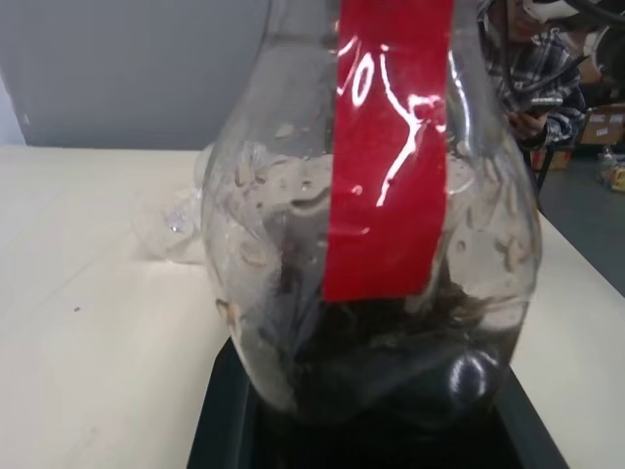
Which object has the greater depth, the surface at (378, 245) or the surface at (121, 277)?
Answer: surface at (121, 277)
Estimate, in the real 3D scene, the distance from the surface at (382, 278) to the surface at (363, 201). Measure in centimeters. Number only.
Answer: 2.0
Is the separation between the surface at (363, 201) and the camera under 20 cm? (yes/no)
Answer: Yes.
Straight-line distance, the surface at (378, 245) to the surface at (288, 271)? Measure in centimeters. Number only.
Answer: 2.3
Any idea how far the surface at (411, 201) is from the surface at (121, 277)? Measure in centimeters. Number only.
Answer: 27.3
